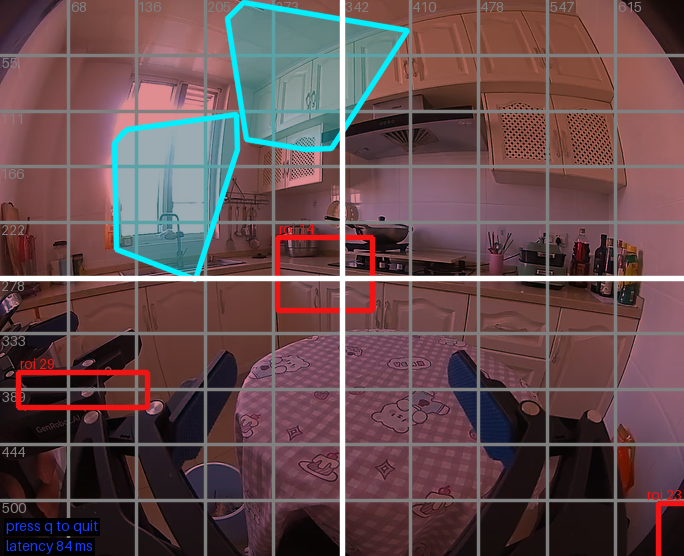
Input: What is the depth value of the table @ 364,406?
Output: 40.6 centimeters
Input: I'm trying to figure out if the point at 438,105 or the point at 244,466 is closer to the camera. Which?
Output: the point at 244,466
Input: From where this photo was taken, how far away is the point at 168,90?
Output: 140.2 centimeters
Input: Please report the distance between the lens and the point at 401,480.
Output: 24.4 centimeters
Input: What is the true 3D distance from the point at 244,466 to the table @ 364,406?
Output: 22.2 centimeters
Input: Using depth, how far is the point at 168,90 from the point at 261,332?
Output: 213.7 centimeters
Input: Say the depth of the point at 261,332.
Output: 168.5 centimeters
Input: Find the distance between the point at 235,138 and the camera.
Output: 189.9 centimeters
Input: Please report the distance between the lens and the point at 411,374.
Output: 50.7 centimeters
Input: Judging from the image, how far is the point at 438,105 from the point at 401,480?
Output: 165.4 centimeters
